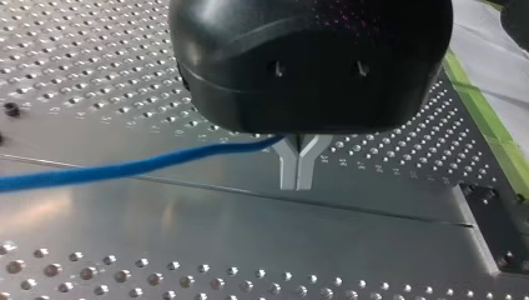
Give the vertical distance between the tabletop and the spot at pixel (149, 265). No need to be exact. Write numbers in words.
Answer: zero centimetres
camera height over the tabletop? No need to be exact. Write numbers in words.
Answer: twenty-four centimetres
